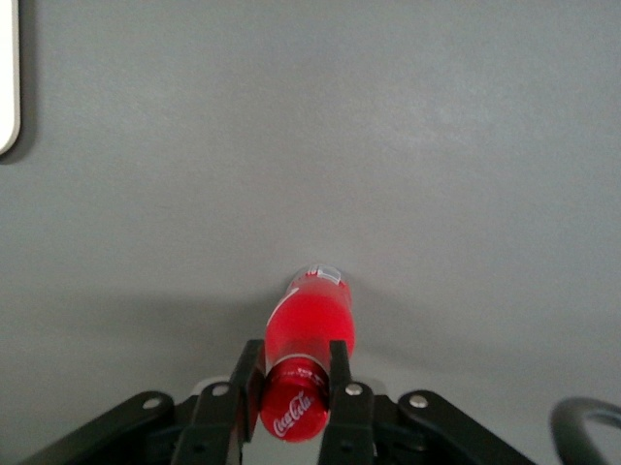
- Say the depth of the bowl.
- Bowl not found
- Give me the range from the camera to the coke bottle.
- Approx. 0.186m
